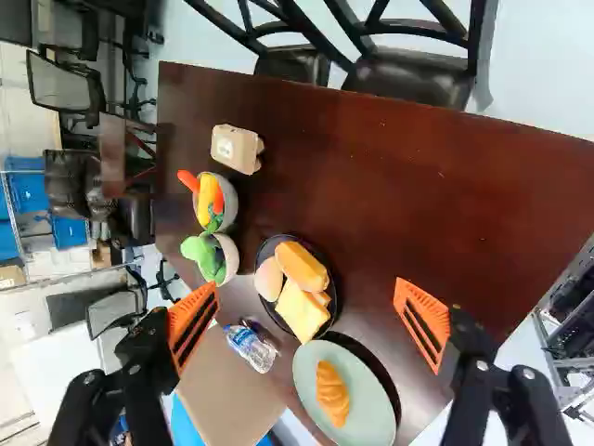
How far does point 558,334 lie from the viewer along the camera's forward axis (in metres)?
0.594

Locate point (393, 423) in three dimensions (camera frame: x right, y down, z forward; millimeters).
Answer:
(168, 365, 418)

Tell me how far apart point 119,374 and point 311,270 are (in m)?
0.359

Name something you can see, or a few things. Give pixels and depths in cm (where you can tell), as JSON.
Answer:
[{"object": "croissant", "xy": [333, 393], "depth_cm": 47.7}, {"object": "dark plate", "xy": [269, 248]}, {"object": "tabletop", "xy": [418, 186], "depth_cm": 35.1}, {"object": "green plate", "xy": [373, 409], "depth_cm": 44.9}]

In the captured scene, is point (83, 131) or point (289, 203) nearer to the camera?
point (289, 203)

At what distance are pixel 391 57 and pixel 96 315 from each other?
307.2 centimetres

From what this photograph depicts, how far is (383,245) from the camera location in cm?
40.0

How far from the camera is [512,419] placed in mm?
97

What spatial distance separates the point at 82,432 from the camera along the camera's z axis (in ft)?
0.257

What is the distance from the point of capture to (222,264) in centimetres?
60.6

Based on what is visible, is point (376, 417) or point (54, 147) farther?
point (54, 147)

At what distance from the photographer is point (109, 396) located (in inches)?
3.84

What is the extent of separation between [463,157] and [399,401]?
17.82 inches

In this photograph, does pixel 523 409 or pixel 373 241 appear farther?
pixel 373 241

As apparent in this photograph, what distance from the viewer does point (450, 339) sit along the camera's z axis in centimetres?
11.4

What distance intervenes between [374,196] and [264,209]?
29.3 centimetres

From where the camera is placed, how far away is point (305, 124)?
46.2 cm

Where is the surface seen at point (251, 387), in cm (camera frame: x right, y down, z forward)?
(-21.6, 62.4, 88.3)
